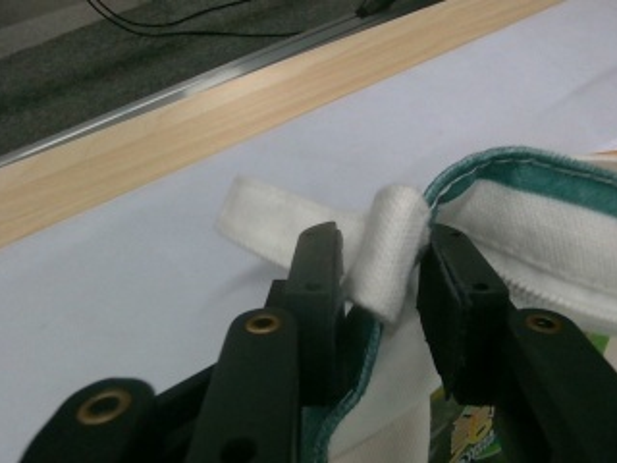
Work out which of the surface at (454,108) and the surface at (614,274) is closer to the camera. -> surface at (614,274)
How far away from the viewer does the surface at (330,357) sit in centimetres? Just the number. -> 7.6
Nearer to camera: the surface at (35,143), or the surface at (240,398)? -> surface at (240,398)
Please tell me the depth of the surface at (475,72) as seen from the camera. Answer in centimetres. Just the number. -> 33.5
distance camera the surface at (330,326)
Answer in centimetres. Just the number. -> 7.6
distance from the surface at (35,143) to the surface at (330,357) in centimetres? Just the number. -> 121.5
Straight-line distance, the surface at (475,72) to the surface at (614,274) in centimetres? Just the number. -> 25.1
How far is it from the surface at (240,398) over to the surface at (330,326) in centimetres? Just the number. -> 2.4
